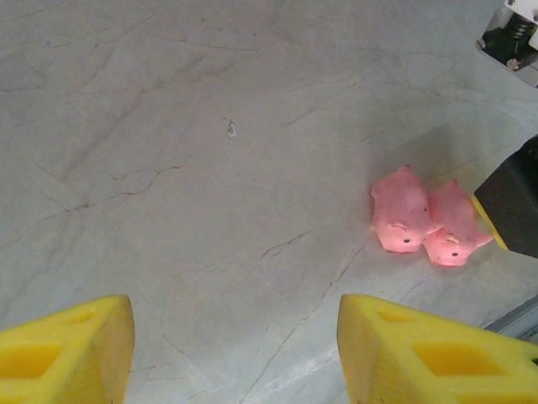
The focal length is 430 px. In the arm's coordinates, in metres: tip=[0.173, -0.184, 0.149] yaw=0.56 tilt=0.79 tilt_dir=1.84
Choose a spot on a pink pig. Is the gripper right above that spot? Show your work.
Pink pig: pixel (402, 222)
Going straight down, the gripper lands at: (162, 300)
Offset right in the image ~ 0.126 m
Offset up in the image ~ 0.038 m
Image right, in the arm's axes = (cos(yaw), sin(yaw)) = (cos(0.56), sin(0.56)) = (0.847, 0.531)
Image up, in the arm's axes = (-sin(yaw), cos(yaw)) = (-0.531, 0.847)
Move = offset right * image right + offset up * image up = 0.126 * (0.847, 0.531) + 0.038 * (-0.531, 0.847) = (0.087, 0.099) m
Goal = tip + move = (0.173, -0.184) + (0.087, 0.099) = (0.260, -0.085) m
Length of the move = sqrt(0.087**2 + 0.099**2) = 0.132 m
Lined up (within 0.02 m)? 0.132 >= 0.02, so no
